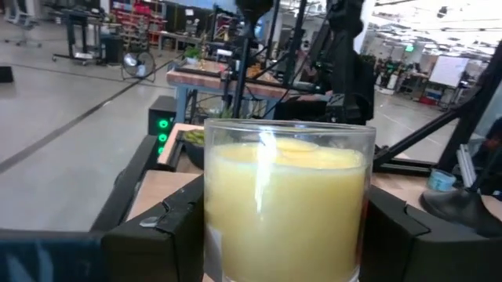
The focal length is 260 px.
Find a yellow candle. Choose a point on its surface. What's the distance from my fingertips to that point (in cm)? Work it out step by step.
Where the fingertips would meet: pixel (276, 187), depth ≈ 11.0 cm
Yellow candle: pixel (285, 183), depth ≈ 6.9 cm
Forward = object depth - fingertip depth = 6.9 - 11.0 = -4.1 cm
Right of the fingertips ≈ -0.1 cm
Down from the fingertips ≈ -0.8 cm
Total distance = √(forward² + right² + down²) = √((-4.1)² + (-0.1)² + (-0.8)²) = 4.2 cm
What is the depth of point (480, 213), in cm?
22.8
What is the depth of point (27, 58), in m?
4.393
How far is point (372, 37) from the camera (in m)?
5.092
